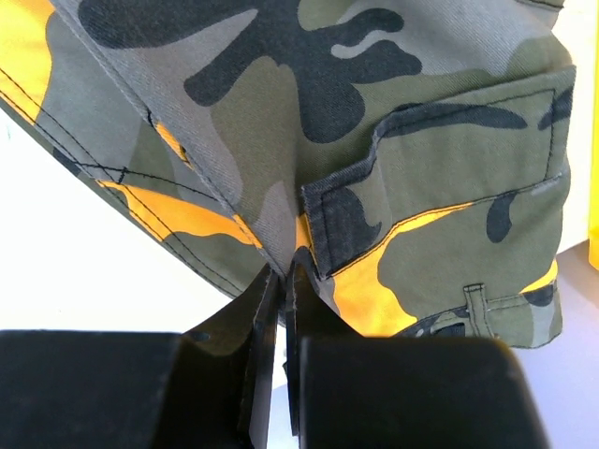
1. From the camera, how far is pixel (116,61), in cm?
9.9
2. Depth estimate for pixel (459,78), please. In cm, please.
18.3
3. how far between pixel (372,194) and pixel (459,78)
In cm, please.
7.2
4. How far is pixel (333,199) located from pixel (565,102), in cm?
13.4
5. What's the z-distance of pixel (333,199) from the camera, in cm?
18.4
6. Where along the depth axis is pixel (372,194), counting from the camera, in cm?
19.6
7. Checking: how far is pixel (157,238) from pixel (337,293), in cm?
10.8
